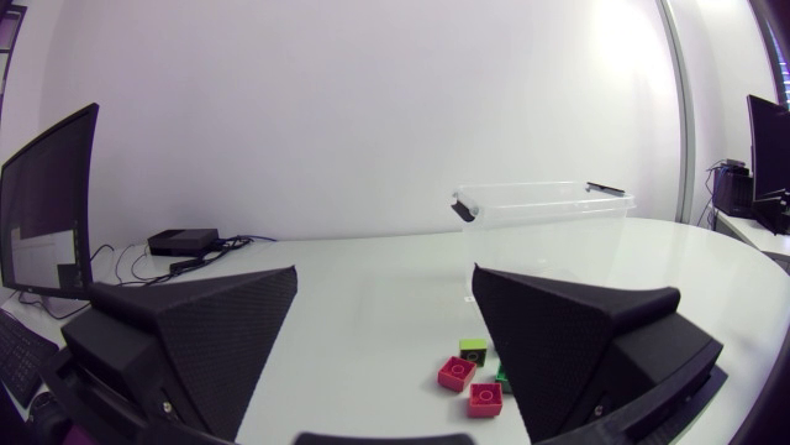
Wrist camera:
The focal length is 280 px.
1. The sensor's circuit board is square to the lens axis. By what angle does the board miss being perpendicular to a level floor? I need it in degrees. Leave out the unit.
15
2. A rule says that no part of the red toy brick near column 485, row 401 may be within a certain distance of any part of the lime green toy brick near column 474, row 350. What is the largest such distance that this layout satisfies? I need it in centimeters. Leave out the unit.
5.0
